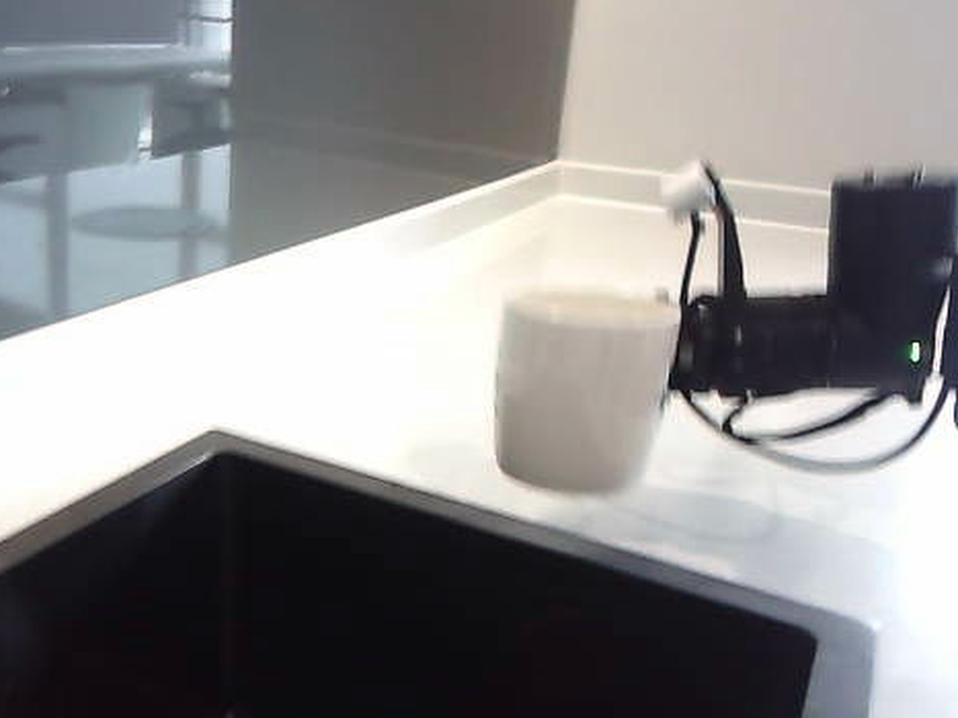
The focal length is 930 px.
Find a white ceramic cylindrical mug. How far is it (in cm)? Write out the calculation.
Pixel: (585, 355)
Endpoints: (497, 381), (662, 399)
Size in the image = √((662 − 497)² + (399 − 381)²) = 166 px
Actual size ≈ 7.8 cm
Depth = focal length × actual size / size in the image = 930 × 7.8 / 166 = 43.7 cm
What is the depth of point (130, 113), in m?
0.66
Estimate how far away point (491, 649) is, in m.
0.52
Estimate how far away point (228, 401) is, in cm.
67.0
